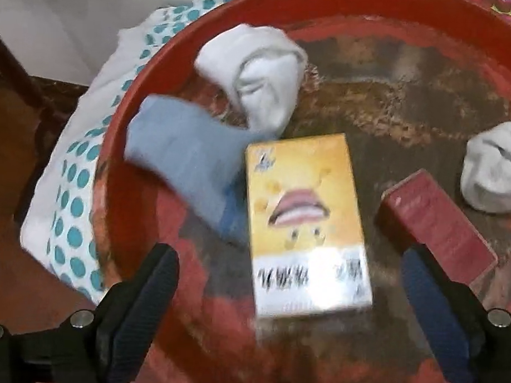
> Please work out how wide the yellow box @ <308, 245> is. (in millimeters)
Approximately 51 millimeters.
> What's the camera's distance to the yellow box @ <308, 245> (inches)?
Roughly 5.9 inches from the viewpoint.
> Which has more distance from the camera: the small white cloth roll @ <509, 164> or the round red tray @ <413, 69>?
That would be the round red tray.
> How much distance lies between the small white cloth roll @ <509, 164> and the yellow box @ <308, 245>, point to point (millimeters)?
The distance is about 119 millimeters.
